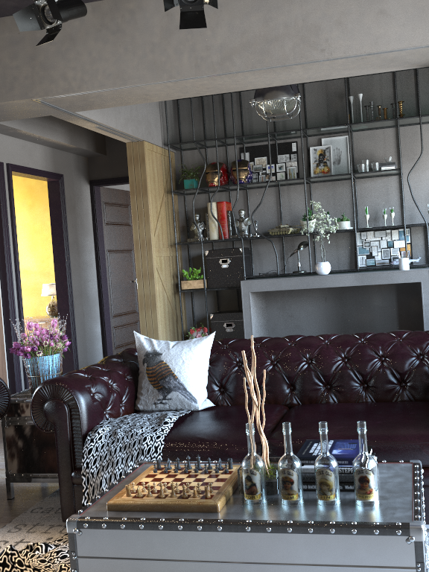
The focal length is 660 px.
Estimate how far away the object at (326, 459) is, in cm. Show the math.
Edges: (323, 421), (328, 504)
Real size ≈ 29.4 cm
Size in the image = √((328 - 323)² + (504 - 421)²) = 83 px
Distance = focal length × real size / size in the image = 660 × 29.4 / 83 = 233.8 cm
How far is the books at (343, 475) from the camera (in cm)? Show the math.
Edges: (302, 473), (353, 474)
Real size ≈ 20.0 cm
Size in the image = √((353 - 302)² + (474 - 473)²) = 51 px
Distance = focal length × real size / size in the image = 660 × 20.0 / 51 = 258.8 cm
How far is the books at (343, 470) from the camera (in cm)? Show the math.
Edges: (298, 455), (357, 455)
Real size ≈ 23.1 cm
Size in the image = 357 - 298 = 59 px
Distance = focal length × real size / size in the image = 660 × 23.1 / 59 = 258.4 cm
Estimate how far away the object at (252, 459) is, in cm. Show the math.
Edges: (251, 424), (251, 503)
Real size ≈ 28.7 cm
Size in the image = 503 - 424 = 79 px
Distance = focal length × real size / size in the image = 660 × 28.7 / 79 = 239.8 cm
